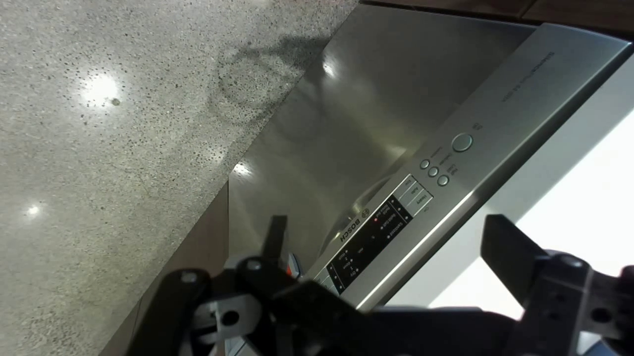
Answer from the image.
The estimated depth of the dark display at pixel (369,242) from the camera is 16 inches.
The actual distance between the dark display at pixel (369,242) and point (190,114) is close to 32 inches.
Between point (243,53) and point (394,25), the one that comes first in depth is point (394,25).
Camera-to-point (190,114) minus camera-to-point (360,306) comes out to 26 inches.
